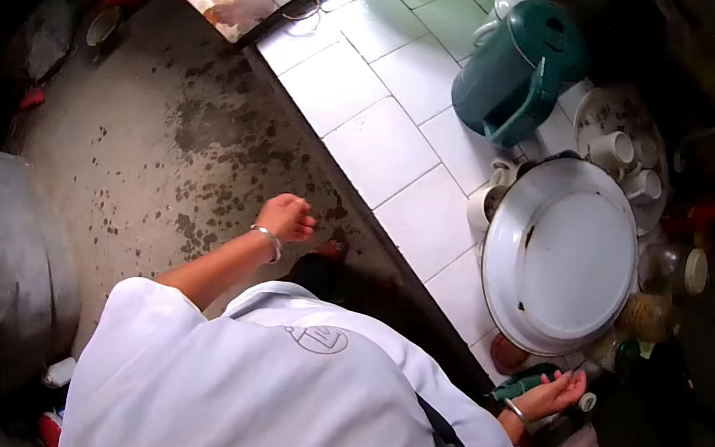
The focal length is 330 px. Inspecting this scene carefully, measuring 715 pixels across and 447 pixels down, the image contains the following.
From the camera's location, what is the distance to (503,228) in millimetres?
452

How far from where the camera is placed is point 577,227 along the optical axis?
16.86 inches

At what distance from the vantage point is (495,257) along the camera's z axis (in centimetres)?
45.6

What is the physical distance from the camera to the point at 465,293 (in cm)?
54.1

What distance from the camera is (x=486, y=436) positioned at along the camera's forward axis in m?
0.220

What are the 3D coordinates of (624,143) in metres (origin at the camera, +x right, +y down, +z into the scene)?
(0.524, -0.160, 0.478)

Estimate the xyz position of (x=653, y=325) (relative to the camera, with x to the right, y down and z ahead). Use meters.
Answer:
(0.558, 0.200, 0.413)

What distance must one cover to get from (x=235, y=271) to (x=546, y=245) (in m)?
0.436

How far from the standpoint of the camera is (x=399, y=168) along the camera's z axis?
547mm

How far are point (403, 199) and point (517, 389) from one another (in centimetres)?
40.8

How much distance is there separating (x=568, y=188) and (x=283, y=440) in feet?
1.641

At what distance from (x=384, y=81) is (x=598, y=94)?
500mm

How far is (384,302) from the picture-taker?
1.282 meters

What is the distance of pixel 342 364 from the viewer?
0.632ft

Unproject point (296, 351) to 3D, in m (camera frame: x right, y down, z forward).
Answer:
(-0.037, 0.076, 0.183)

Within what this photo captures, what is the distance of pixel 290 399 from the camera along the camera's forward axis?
0.515ft

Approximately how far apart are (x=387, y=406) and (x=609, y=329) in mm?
553

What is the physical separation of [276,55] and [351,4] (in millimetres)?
187
